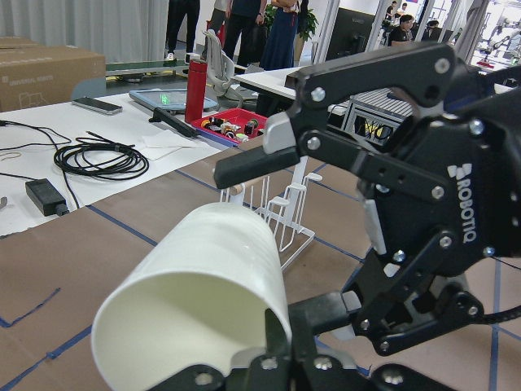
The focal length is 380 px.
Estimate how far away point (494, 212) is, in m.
0.17
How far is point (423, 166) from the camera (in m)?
0.16
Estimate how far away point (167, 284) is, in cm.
18.1
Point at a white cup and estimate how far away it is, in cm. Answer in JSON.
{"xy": [192, 303], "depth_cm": 18.5}
